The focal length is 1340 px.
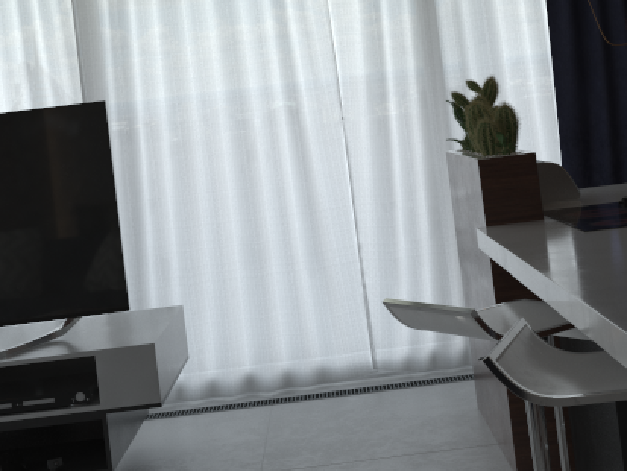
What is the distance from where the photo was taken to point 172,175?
5833mm

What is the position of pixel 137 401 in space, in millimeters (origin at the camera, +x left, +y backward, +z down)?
(555, -4332, 518)

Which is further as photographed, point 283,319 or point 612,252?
point 283,319

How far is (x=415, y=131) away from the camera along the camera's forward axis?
229 inches

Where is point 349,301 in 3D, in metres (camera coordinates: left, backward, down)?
(-0.16, -5.85, 0.28)

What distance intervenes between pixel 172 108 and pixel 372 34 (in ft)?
3.02

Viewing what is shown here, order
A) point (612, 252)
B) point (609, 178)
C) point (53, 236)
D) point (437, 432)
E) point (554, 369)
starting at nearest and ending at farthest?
point (554, 369) < point (612, 252) < point (53, 236) < point (437, 432) < point (609, 178)

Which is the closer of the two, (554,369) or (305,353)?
(554,369)

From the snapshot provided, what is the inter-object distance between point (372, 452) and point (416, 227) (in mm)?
1386

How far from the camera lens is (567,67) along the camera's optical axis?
18.7ft

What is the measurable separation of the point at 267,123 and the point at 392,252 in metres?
0.77

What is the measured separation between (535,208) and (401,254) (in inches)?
72.2

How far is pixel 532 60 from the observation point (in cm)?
578

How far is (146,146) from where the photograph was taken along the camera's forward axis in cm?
581

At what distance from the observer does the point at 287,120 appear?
5.79m

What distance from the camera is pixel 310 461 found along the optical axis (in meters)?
4.66

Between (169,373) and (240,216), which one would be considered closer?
(169,373)

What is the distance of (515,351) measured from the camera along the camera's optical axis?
2.45 m

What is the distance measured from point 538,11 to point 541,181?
1.35 metres

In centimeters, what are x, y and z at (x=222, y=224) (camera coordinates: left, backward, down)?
(39, -581, -5)

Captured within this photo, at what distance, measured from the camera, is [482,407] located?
4.97m

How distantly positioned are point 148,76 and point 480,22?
145 cm

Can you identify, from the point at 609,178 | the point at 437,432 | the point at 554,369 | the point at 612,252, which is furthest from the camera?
the point at 609,178
